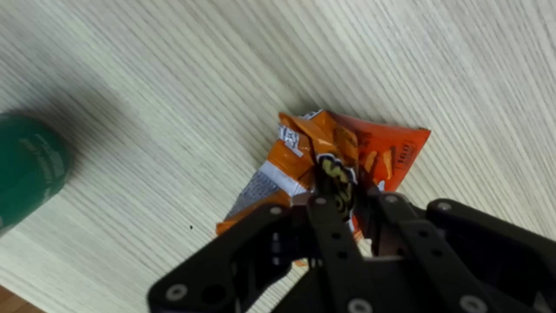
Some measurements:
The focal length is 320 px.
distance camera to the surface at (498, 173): 21.7 centimeters
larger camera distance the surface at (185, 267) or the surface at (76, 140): the surface at (76, 140)
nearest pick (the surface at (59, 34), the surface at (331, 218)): the surface at (331, 218)
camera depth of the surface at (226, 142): 20.2 centimeters
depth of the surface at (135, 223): 22.3 centimeters
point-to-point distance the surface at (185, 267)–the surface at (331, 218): 4.8 centimeters
